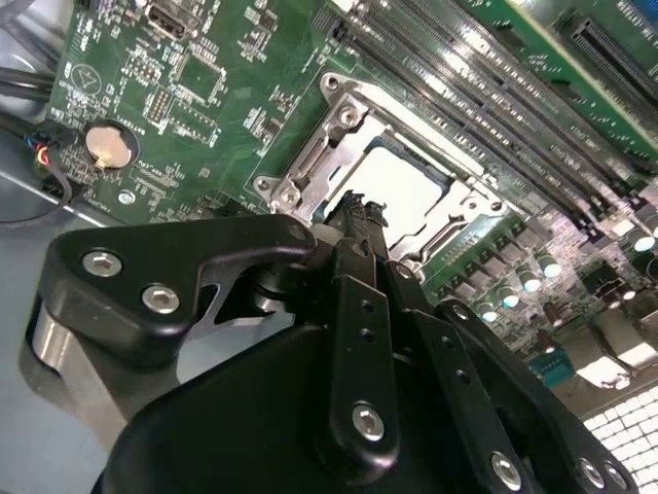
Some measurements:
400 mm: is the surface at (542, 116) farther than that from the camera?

No

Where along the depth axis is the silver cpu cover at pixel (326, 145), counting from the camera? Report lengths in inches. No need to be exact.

7 in, roughly.

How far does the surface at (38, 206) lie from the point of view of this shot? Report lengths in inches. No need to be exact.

Its depth is about 7 in.

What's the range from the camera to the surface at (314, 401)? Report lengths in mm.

Approximately 69 mm.

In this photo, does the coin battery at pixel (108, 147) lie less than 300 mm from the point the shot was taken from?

Yes

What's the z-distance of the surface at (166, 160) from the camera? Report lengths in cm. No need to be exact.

About 19 cm from the camera.

